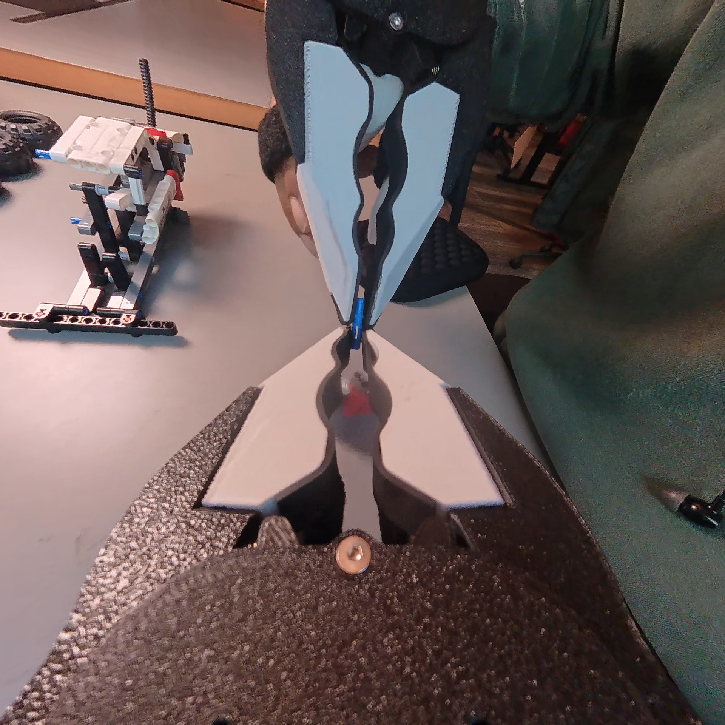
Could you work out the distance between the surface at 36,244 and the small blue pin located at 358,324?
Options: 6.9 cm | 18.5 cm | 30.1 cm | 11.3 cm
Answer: 30.1 cm
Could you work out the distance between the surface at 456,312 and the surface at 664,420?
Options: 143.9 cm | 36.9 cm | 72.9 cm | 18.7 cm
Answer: 18.7 cm
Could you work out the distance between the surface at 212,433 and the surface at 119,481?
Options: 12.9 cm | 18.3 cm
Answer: 12.9 cm
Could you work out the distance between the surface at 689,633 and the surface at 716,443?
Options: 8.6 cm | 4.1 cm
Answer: 8.6 cm
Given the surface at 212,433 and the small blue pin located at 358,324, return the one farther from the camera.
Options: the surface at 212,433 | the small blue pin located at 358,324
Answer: the small blue pin located at 358,324
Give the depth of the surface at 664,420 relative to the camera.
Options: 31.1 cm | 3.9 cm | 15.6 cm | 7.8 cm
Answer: 15.6 cm
